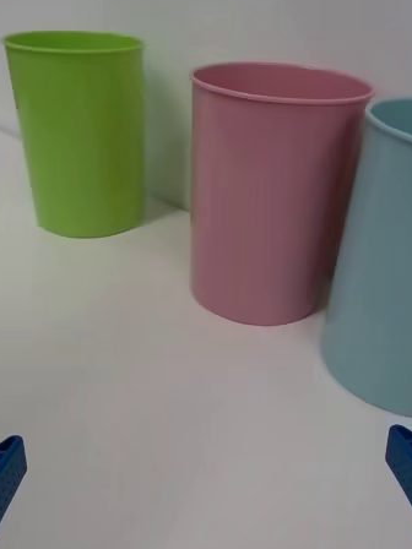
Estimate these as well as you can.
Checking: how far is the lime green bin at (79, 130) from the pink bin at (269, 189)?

around 260 mm

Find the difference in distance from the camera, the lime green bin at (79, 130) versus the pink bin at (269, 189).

around 143 mm

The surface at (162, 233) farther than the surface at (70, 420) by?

around 276 mm

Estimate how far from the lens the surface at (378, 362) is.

around 376 mm

